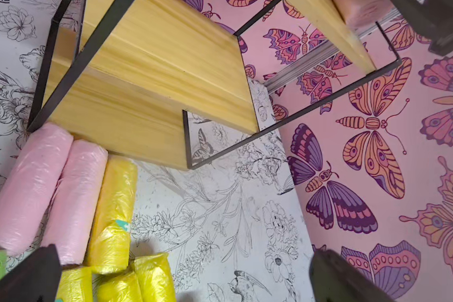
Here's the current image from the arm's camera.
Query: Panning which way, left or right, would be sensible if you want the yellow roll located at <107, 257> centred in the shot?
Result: left
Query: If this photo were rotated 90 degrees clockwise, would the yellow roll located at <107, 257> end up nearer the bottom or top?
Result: top
